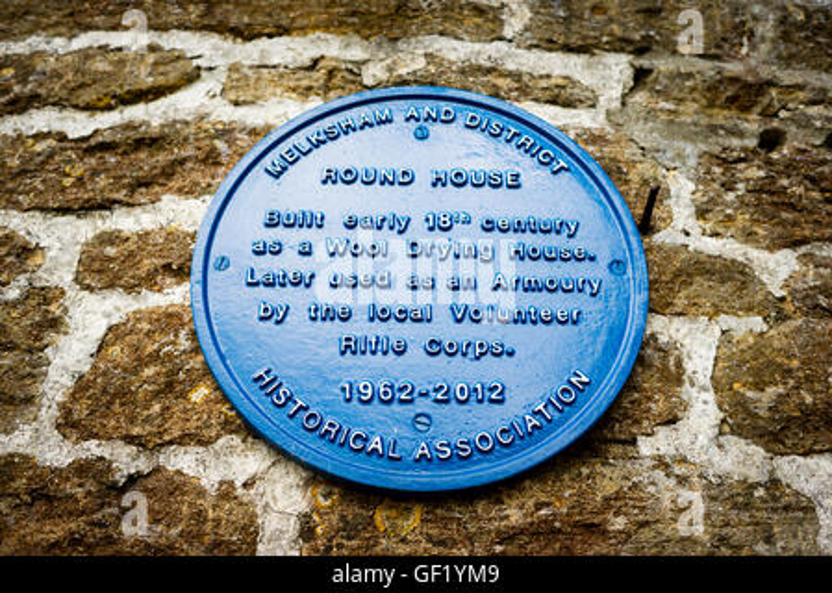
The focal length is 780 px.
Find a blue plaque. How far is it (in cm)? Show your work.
Pixel: (417, 288)
Edges: (191, 277), (643, 302)
Size in pixels = √((643 - 191)² + (302 - 277)²) = 453 px
Physical size ≈ 36.0 cm
Depth = focal length · physical size / size in pixels = 780 · 36.0 / 453 = 62.0 cm
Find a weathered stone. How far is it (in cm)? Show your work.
Pixel: (571, 516)
Edges: (304, 519), (812, 512)
Size in pixels = √((812 - 304)² + (519 - 512)²) = 508 px
Physical size ≈ 38.0 cm
Depth = focal length · physical size / size in pixels = 780 · 38.0 / 508 = 58.3 cm
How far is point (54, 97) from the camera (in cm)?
69.7
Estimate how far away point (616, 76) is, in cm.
71.5
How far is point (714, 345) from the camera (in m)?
0.64
